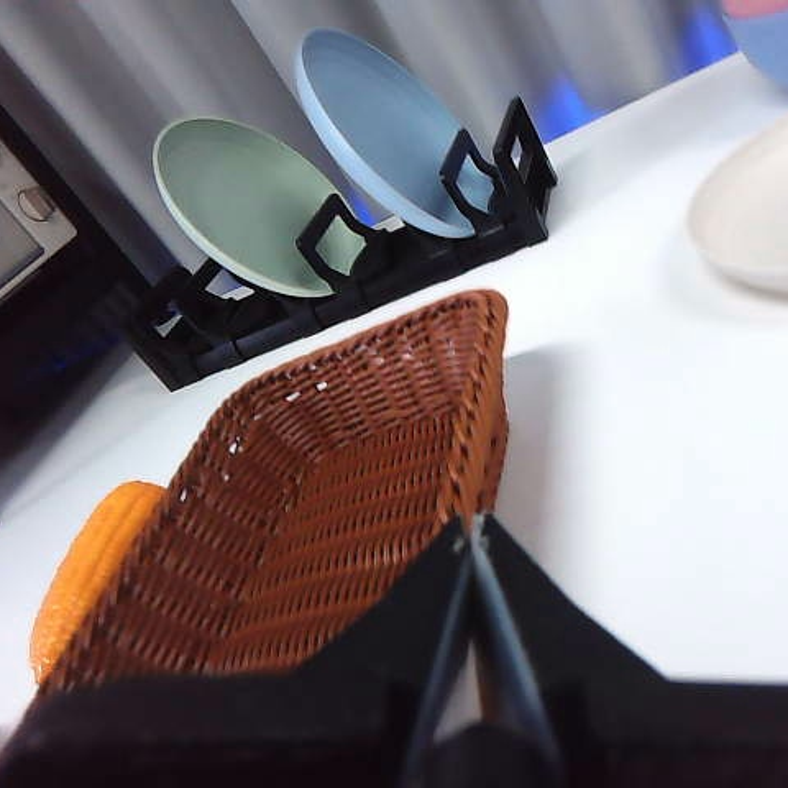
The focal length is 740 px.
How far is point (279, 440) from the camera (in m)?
0.457
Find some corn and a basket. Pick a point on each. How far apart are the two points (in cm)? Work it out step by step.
Corn: at (86, 567), depth ~ 41.2 cm
Basket: at (343, 511), depth ~ 40.0 cm
Offset across the image ~ 14.8 cm
Depth offset = 41.2 - 40.0 = 1.2 cm
Straight-line distance = sqrt(offset across the image**2 + depth offset**2) = sqrt(14.8**2 + 1.2**2) = 14.8 cm
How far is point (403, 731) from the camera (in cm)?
6.7
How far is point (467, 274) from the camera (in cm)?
61.0
